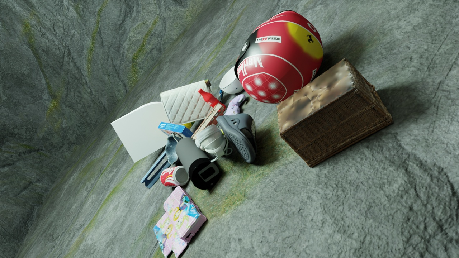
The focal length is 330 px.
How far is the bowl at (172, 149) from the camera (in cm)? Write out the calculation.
Edges: (175, 134), (170, 164)
Physical span parallel to the image plane ≈ 11.0 cm
Span in pixels = √((175 - 170)² + (164 - 134)²) = 30 px
Distance = focal length × physical span / span in pixels = 330 × 11.0 / 30 = 121.0 cm
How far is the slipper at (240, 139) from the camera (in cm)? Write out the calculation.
Edges: (223, 115), (253, 161)
Physical span parallel to the image plane ≈ 15.4 cm
Span in pixels = √((253 - 223)² + (161 - 115)²) = 55 px
Distance = focal length × physical span / span in pixels = 330 × 15.4 / 55 = 92.4 cm
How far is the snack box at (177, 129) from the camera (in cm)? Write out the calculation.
Edges: (157, 127), (192, 134)
Physical span parallel to the image plane ≈ 13.5 cm
Span in pixels = √((192 - 157)² + (134 - 127)²) = 36 px
Distance = focal length × physical span / span in pixels = 330 × 13.5 / 36 = 123.8 cm
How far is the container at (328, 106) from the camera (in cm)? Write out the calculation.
Edges: (287, 144), (374, 86)
Physical span parallel to the image plane ≈ 21.0 cm
Span in pixels = √((374 - 287)² + (144 - 86)²) = 105 px
Distance = focal length × physical span / span in pixels = 330 × 21.0 / 105 = 66.0 cm
